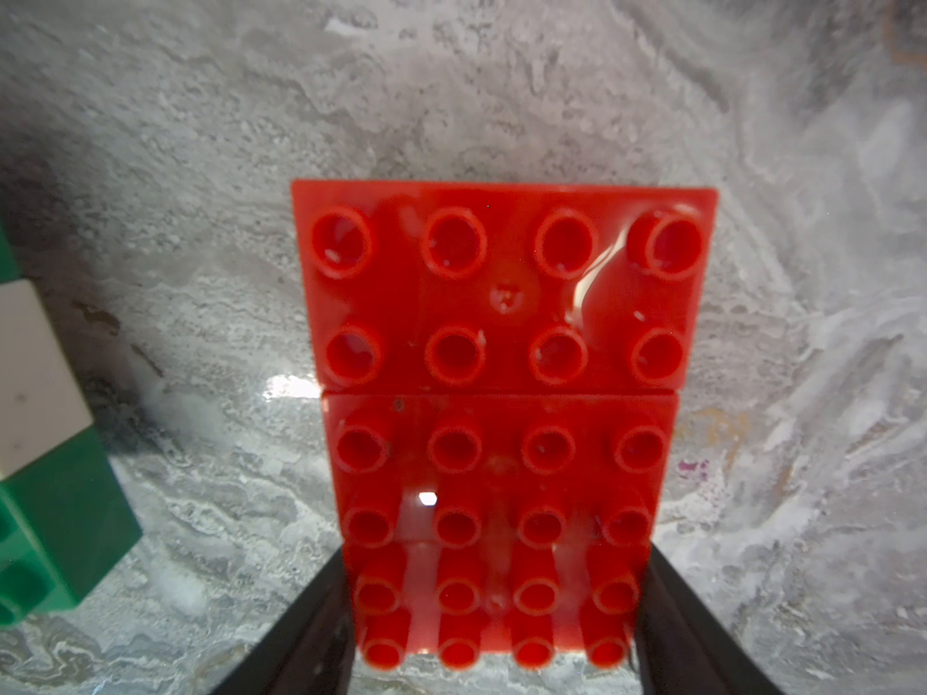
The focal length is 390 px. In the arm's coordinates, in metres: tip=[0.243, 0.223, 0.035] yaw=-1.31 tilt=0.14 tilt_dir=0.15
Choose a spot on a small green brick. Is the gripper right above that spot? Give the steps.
Small green brick: at (33, 534)
Going straight down, the gripper lands at: (494, 563)
Error right in the image: about -0.092 m
Error up in the image: about 0.018 m
Image right, in the arm's axes = (cos(yaw), sin(yaw)) = (cos(-1.31), sin(-1.31)) = (0.258, -0.966)
Image up, in the arm's axes = (-sin(yaw), cos(yaw)) = (0.966, 0.258)
Move = error right * image right + error up * image up = -0.092 * (0.258, -0.966) + 0.018 * (0.966, 0.258) = (-0.006, 0.094) m
Target = tip + move = (0.243, 0.223) + (-0.006, 0.094) = (0.237, 0.317) m
Distance to move = sqrt((-0.006)^2 + 0.094^2) = 0.094 m
Lined up (within 0.02 m)? 0.094 >= 0.02, so no
